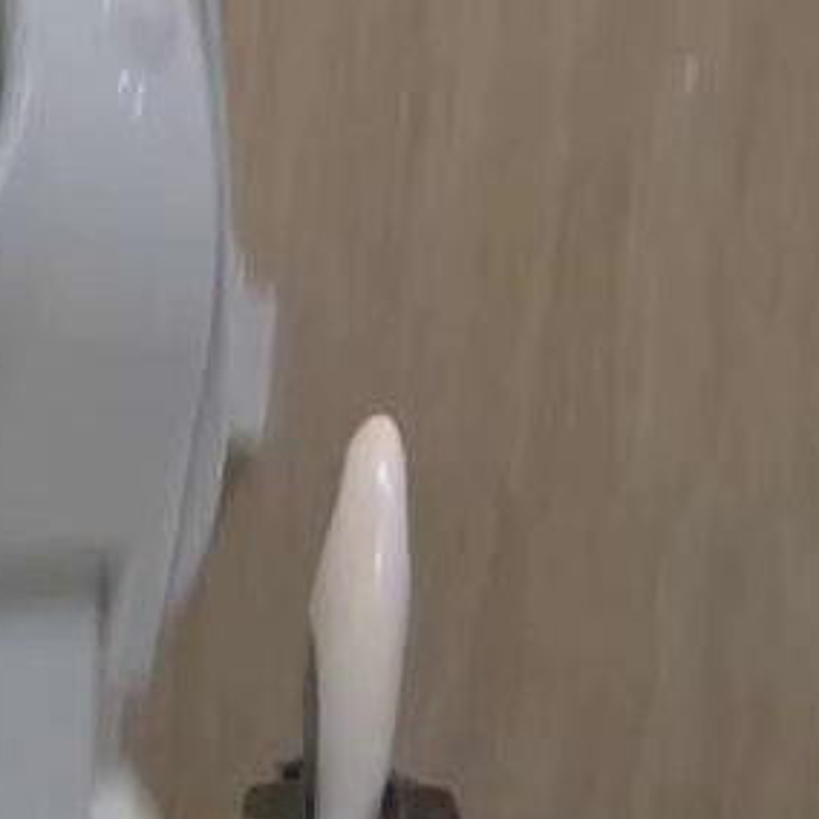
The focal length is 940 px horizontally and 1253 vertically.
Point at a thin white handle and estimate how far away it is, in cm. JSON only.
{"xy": [364, 578], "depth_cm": 20.7}
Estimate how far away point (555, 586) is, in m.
0.58
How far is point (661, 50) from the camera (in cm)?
54.7
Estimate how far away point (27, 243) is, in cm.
29.8
